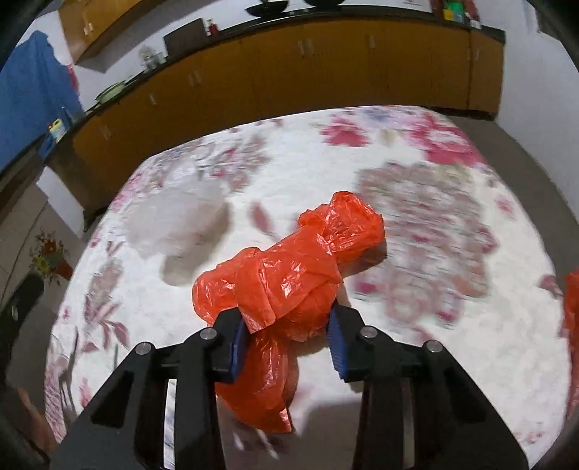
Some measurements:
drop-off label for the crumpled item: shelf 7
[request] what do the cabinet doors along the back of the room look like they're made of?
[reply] wood
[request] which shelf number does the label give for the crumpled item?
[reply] the label says it goes on shelf 7.
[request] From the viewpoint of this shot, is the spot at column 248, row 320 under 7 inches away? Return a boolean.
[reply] true
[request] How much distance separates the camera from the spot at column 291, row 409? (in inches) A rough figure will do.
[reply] about 4 inches
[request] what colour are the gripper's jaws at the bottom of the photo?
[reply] the gripper's jaws are black.
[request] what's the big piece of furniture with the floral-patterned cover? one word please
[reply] table
